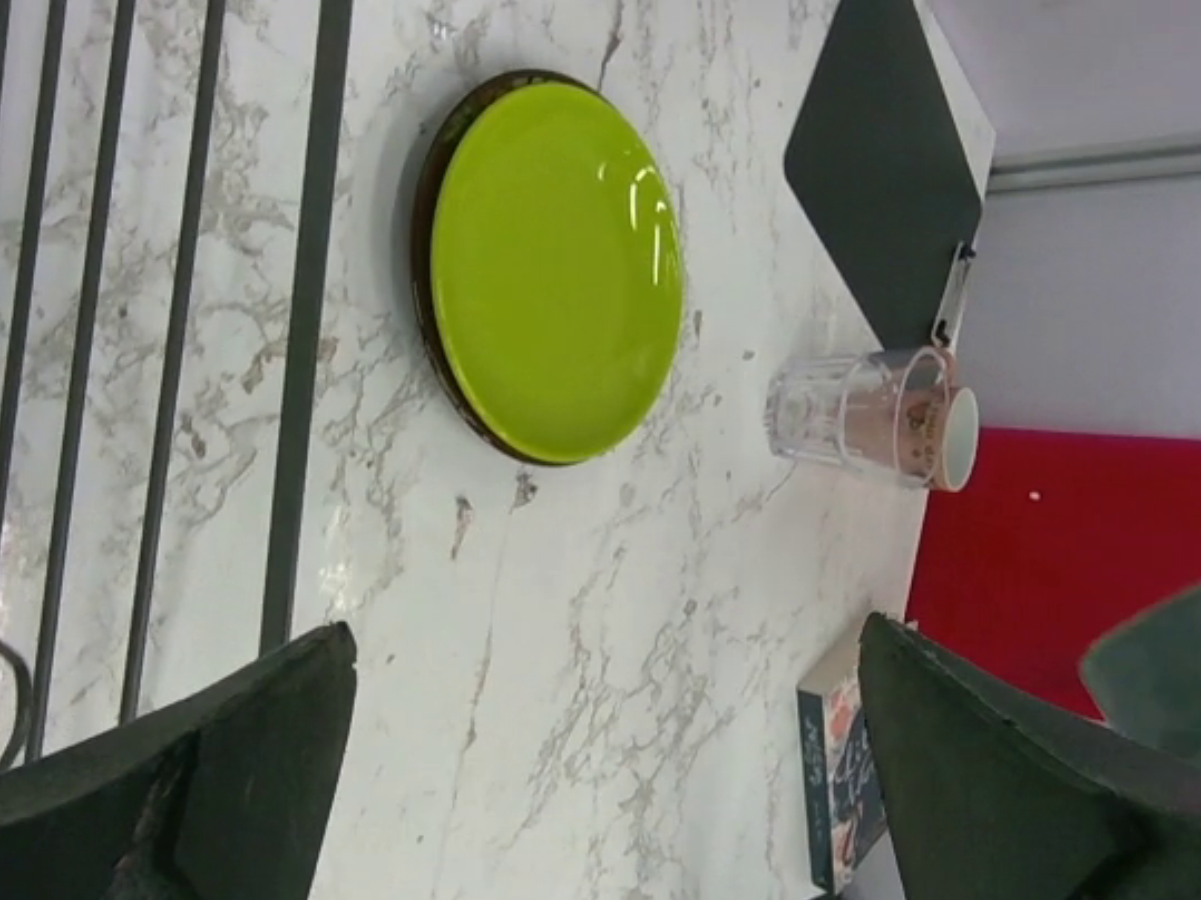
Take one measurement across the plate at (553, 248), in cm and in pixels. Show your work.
Physical span ≈ 15.0 cm
Edge pixels: (555, 81), (555, 462)
Apparent span = 462 − 81 = 381 px
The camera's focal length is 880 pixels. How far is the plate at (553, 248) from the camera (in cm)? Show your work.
Depth = focal length × physical span / apparent span = 880 × 15.0 / 381 = 34.6 cm
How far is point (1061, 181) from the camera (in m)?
0.814
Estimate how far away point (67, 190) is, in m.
0.240
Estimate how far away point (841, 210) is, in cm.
58.9
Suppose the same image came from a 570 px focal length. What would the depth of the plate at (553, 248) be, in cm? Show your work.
Depth = focal length × physical span / apparent span = 570 × 15.0 / 381 = 22.4 cm
